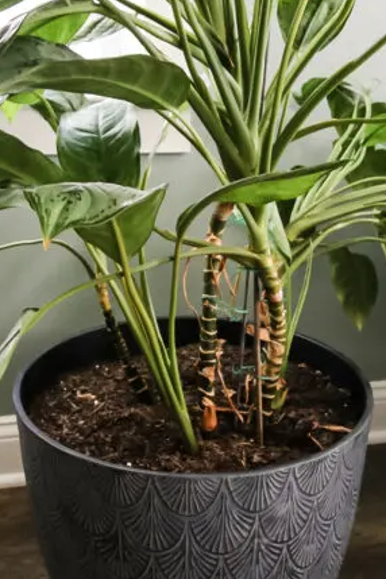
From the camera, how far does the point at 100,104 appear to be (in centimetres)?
81

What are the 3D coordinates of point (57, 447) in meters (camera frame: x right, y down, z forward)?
(-0.13, 0.14, 0.82)

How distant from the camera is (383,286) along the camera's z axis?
1568 millimetres

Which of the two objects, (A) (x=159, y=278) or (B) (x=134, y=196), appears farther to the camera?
(A) (x=159, y=278)

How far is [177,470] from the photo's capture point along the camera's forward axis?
83 centimetres

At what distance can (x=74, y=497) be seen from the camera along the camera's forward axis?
82 cm

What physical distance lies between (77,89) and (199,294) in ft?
2.41

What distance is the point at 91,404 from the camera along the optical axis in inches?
37.9

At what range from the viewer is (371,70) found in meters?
1.43

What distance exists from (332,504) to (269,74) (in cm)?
71

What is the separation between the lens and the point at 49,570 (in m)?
0.93

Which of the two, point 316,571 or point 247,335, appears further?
point 247,335

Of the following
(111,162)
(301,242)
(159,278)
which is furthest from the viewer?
(159,278)

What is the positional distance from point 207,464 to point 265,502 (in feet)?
0.24

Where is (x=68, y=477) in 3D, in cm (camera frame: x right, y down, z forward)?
(-12, 17, 82)

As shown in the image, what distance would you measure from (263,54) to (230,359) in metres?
0.40

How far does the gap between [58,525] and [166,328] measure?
322 mm

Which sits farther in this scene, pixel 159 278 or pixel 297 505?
pixel 159 278

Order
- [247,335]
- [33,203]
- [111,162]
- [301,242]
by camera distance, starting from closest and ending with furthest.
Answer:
1. [33,203]
2. [111,162]
3. [301,242]
4. [247,335]

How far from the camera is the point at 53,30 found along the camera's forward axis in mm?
874

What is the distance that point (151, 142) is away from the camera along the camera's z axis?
133 centimetres

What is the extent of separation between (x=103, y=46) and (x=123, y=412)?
2.36 feet

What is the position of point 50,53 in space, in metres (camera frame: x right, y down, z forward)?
(-0.12, -0.19, 0.68)
